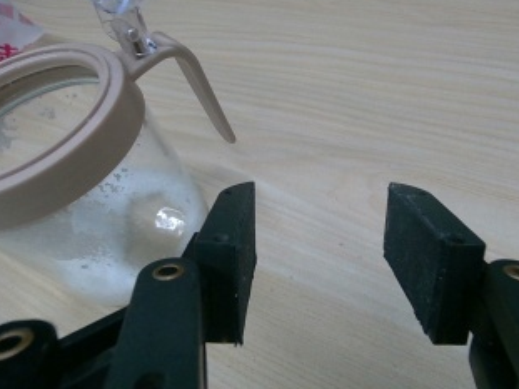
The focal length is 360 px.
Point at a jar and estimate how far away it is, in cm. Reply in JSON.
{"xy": [65, 184], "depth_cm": 11.0}
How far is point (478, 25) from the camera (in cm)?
26.2
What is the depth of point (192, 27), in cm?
32.7
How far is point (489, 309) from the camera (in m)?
0.066
